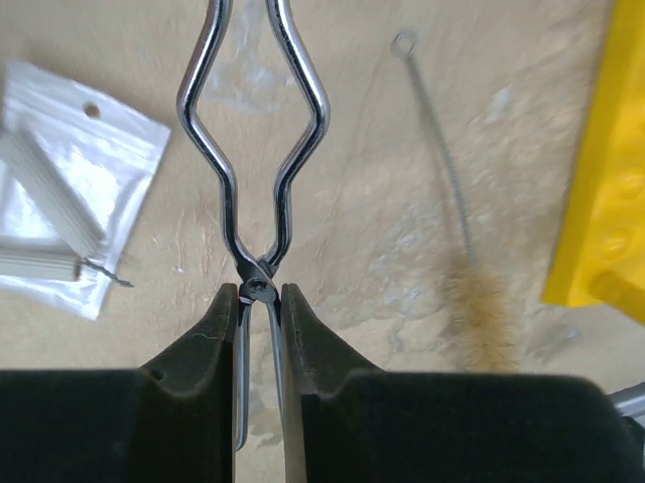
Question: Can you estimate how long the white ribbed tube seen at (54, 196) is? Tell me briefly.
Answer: Measured end to end, the white ribbed tube seen at (54, 196) is approximately 0.056 m.

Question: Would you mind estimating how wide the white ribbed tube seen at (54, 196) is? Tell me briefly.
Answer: The white ribbed tube seen at (54, 196) measures 0.015 m across.

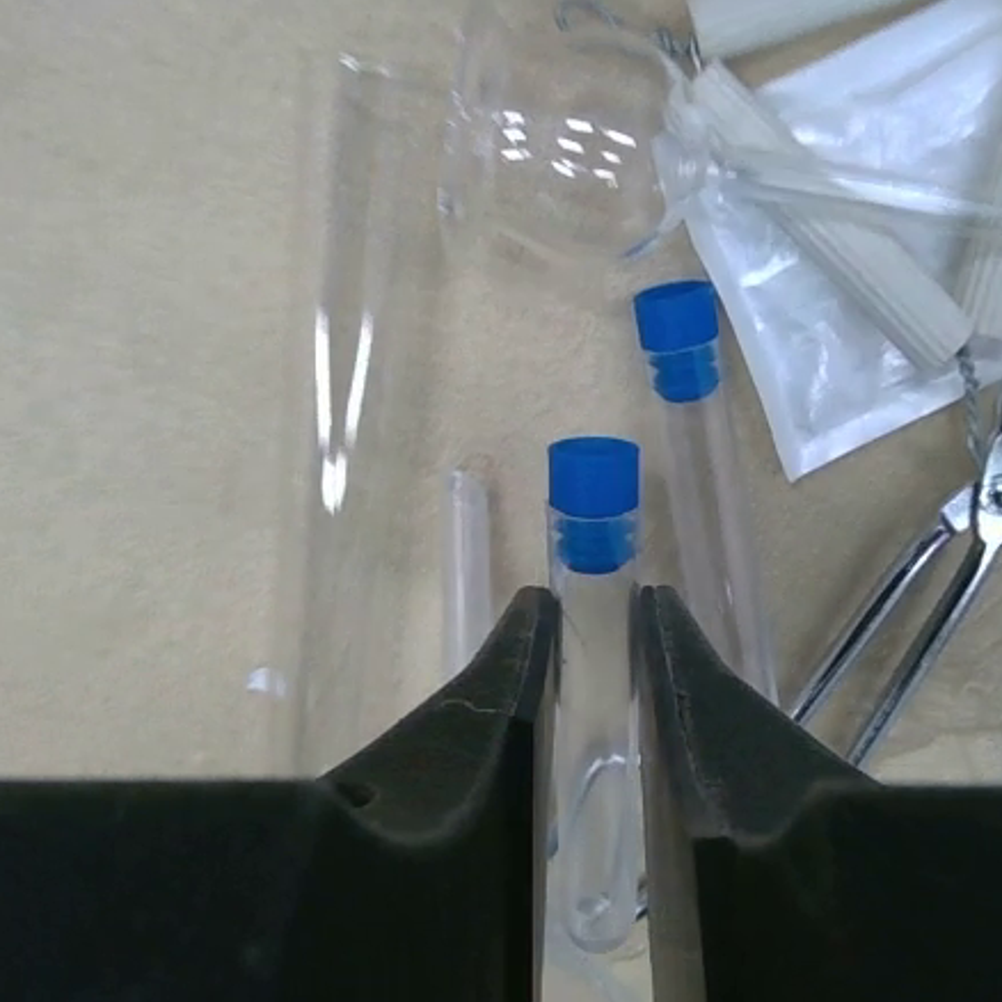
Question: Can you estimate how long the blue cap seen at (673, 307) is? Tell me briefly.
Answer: Measured end to end, the blue cap seen at (673, 307) is approximately 0.019 m.

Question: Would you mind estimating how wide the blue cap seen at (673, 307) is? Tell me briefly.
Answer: The blue cap seen at (673, 307) measures 0.011 m across.

